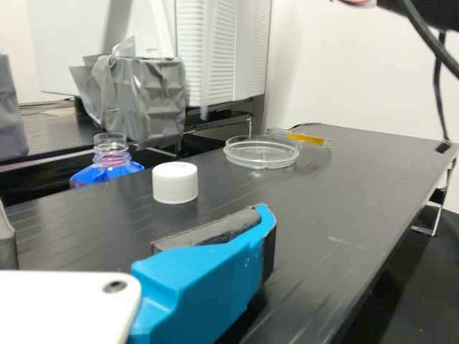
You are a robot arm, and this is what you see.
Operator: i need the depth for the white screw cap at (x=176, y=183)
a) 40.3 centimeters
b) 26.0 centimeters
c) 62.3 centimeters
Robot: b)
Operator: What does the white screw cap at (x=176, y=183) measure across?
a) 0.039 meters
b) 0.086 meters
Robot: a)
